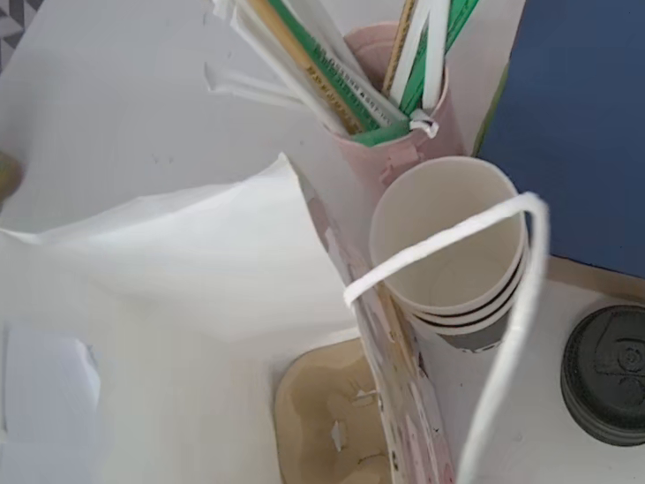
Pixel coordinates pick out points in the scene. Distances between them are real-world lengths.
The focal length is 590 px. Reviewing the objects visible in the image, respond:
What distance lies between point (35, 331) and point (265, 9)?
0.203 meters

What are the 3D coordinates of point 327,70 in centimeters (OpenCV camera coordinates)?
(0.8, -10.1, 39.2)

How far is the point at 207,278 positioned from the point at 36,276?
6.8cm

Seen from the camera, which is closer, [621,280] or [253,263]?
[253,263]

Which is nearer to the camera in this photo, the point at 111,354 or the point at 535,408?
the point at 111,354

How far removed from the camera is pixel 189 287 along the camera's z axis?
292 millimetres

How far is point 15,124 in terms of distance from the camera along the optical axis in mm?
660

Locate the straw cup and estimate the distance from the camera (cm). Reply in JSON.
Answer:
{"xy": [395, 49], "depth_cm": 40.7}

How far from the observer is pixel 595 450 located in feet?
1.253

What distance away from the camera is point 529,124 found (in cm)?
43.4

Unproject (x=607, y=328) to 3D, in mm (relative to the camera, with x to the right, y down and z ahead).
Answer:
(198, 56, 380)

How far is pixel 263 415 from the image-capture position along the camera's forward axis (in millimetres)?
400

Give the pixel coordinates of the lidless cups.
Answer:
(456, 275)

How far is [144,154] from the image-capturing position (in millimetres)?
600

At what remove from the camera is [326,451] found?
0.409 metres

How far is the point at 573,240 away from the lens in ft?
1.268

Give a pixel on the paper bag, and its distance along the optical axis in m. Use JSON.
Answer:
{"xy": [149, 289], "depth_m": 0.289}

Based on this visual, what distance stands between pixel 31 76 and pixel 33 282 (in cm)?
50.0

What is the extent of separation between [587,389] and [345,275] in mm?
237

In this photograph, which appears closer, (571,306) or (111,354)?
(111,354)
